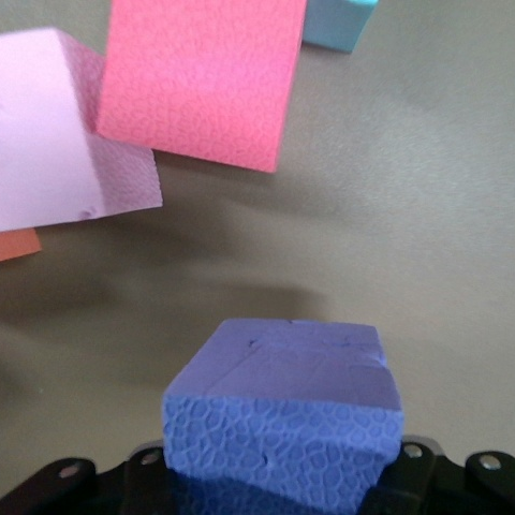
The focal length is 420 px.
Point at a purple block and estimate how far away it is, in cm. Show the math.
Position in the image: (283, 410)
Edge pixels: (163, 416), (402, 416)
Size in pixels = 402 − 163 = 239 px
Real size ≈ 6.0 cm
Depth = focal length × real size ÷ size in pixels = 420 × 6.0 ÷ 239 = 10.5 cm
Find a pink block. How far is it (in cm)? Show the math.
Position in the image: (201, 70)
Edge pixels: (107, 63), (291, 86)
Size in pixels = √((291 − 107)² + (86 − 63)²) = 185 px
Real size ≈ 5.8 cm
Depth = focal length × real size ÷ size in pixels = 420 × 5.8 ÷ 185 = 13.2 cm
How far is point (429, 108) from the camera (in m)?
0.193
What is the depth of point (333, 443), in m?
0.105
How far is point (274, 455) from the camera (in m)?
0.106
